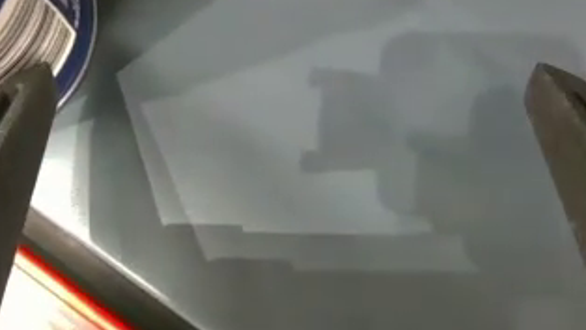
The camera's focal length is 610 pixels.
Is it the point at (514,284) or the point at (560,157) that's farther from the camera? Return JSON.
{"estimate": "point at (514,284)"}
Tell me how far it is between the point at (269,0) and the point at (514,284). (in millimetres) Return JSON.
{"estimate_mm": 88}
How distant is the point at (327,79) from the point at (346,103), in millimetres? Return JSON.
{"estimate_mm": 8}
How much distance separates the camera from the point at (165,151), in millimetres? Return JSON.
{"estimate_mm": 143}
